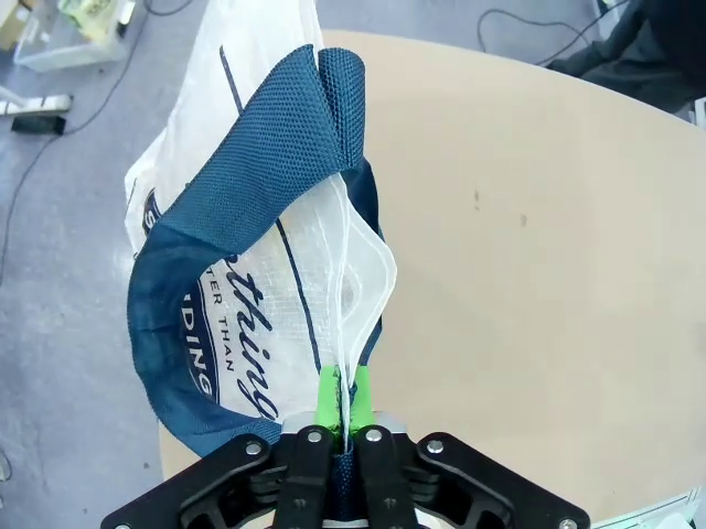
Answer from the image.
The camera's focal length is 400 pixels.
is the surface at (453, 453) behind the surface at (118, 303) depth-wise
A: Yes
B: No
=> B
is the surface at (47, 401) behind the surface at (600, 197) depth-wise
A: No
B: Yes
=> B
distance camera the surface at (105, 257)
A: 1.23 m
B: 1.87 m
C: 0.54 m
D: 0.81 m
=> A
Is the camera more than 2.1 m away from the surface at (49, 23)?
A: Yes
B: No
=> B
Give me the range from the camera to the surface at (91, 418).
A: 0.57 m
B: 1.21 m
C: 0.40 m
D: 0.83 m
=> B
